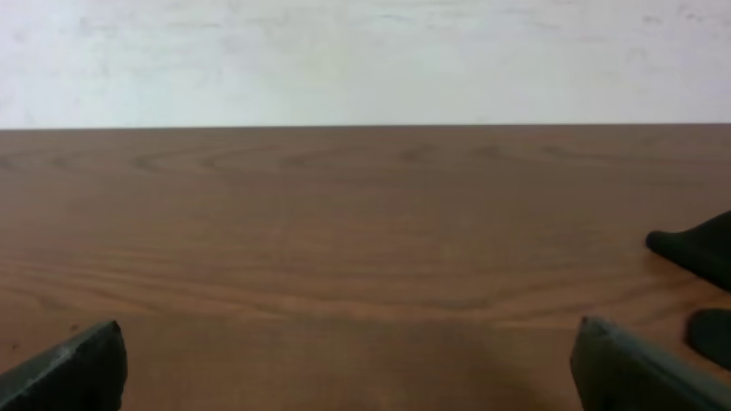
- From the camera, how far is the white wall at <350, 24>? Round it.
- About 53 centimetres from the camera.
- Could you estimate how far the spot at <532, 305> is from the camera? Round it.
- Roughly 33 centimetres.
- Which one is closer to the lens, the spot at <559, 316> or the spot at <511, 176>, in this image?
- The spot at <559, 316> is in front.
- What is the depth value of the spot at <498, 288>? Round it.
- The camera is 35 centimetres from the spot at <498, 288>.
- From the camera, how far is the spot at <288, 117>? Round it.
- Its depth is about 60 centimetres.
- Estimate the distance between the camera and the spot at <284, 101>. Round it.
- 59 centimetres from the camera.
- What depth would a depth sensor at the camera report for the spot at <613, 393>? Round it.
- 9 centimetres or so.
